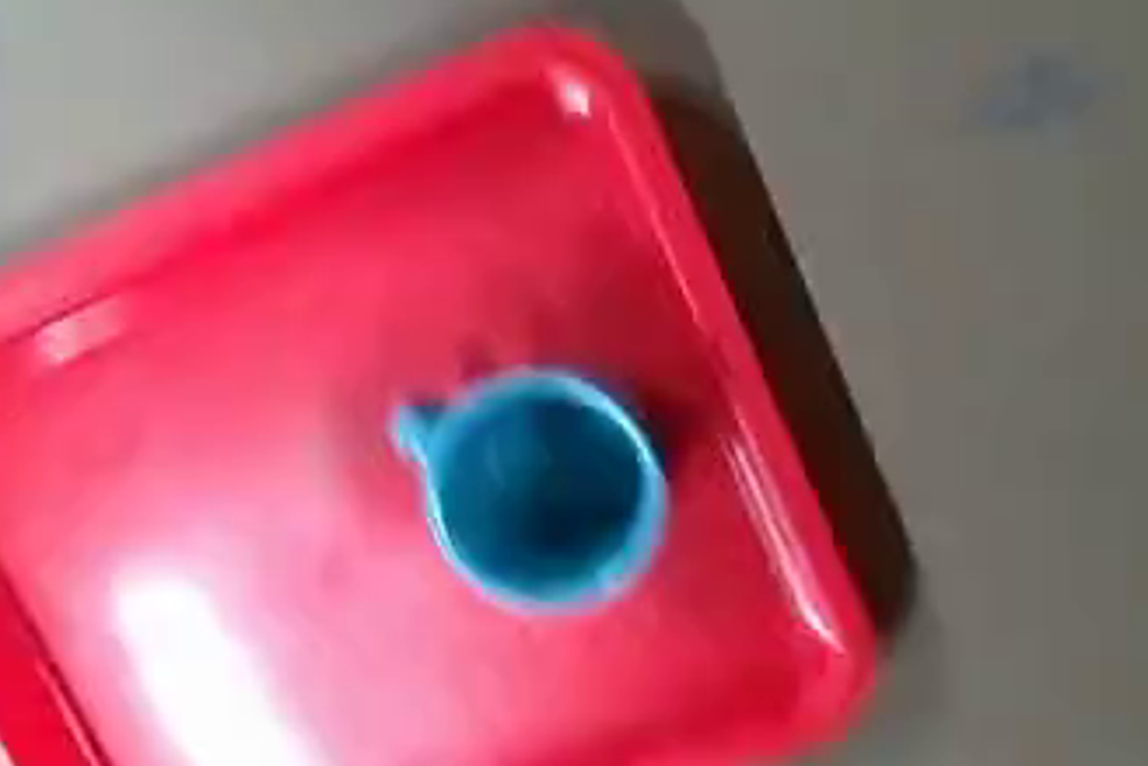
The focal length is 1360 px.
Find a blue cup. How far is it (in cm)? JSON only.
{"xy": [544, 473], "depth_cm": 48.9}
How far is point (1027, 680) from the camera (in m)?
0.505
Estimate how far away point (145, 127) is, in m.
0.476
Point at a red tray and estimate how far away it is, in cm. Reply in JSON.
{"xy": [124, 491], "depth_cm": 51.1}
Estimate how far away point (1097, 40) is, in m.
0.446
